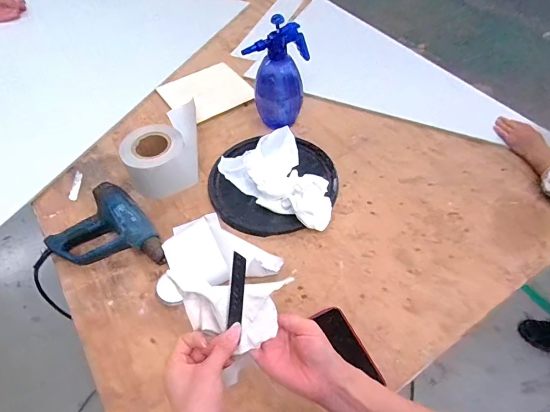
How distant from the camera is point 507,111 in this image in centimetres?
106.7

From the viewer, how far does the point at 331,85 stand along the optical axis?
57.58 inches

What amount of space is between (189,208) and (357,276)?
1.361ft

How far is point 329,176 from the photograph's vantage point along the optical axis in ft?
3.074

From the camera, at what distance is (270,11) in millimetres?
1462

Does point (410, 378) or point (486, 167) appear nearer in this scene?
point (410, 378)

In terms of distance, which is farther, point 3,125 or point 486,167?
point 3,125

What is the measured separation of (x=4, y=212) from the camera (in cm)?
92.4

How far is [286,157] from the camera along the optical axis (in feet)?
3.231

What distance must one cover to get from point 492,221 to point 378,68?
2.285 feet

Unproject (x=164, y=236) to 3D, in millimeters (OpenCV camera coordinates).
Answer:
(-253, 70, 874)

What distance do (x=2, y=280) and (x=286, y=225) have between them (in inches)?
56.53

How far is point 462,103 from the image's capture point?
1180 millimetres

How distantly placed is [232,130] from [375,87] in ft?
1.990

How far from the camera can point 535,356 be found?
1.391 meters

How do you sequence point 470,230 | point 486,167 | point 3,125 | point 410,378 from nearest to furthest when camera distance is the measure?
point 410,378 → point 470,230 → point 486,167 → point 3,125

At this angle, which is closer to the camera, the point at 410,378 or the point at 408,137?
the point at 410,378

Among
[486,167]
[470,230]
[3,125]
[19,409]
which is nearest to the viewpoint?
[470,230]

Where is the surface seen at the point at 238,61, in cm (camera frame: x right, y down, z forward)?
(-12.8, -51.0, 134.5)

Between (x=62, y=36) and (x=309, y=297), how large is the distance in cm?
135.9

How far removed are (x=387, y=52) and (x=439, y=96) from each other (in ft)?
0.745

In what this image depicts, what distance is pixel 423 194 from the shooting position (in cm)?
93.7

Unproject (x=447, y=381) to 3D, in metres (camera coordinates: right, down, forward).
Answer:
(0.646, 0.656, 1.426)
